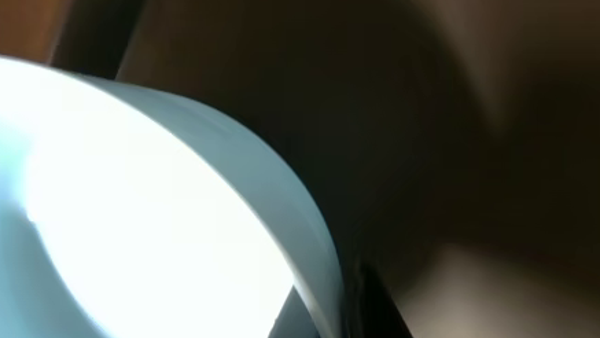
I'd like the distance from the camera to the spot at <457, 146>. [cm] Reply in plain English.
That's 10 cm.
depth check: the spot at <282, 286> vs the spot at <177, 61>, which is farther
Reply in plain English.
The spot at <177, 61>, by depth.
If I'm looking through this camera, how far away is the spot at <195, 40>? [cm] Reply in plain English.
13 cm from the camera.
For my depth test, please say which of the spot at <589, 140> and the spot at <284, 100> is the farther object. Reply in plain English.
Farther: the spot at <284, 100>
Tell me how far it is between the spot at <177, 61> and the spot at <284, 100>. [cm] Reply in plain English.
Straight line: 4 cm.
How much is the distance from the spot at <195, 40> to the spot at <589, 140>? [cm] Reply in plain English.
It comes to 11 cm.
